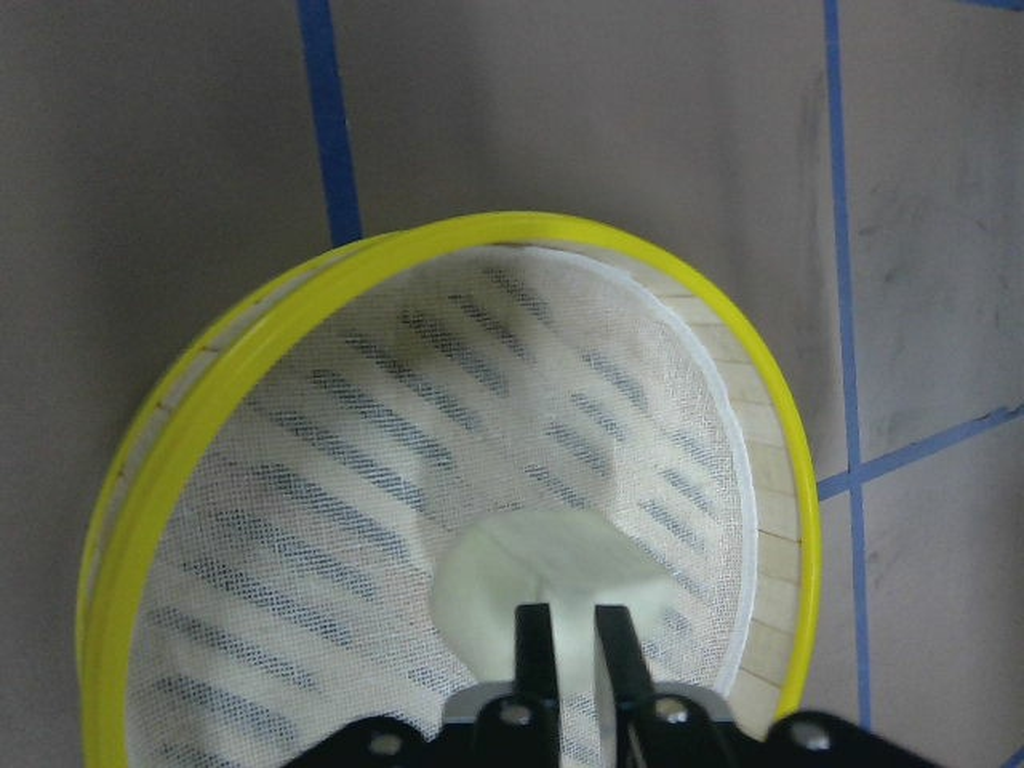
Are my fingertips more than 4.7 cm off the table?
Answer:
Yes.
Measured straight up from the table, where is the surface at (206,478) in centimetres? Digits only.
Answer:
2.2
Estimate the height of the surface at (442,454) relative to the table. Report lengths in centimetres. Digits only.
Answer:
2.1
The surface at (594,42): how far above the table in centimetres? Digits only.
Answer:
0.0
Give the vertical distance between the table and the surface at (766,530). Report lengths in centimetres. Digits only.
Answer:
3.8
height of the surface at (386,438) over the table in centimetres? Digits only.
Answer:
2.0
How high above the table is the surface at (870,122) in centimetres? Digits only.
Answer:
0.0
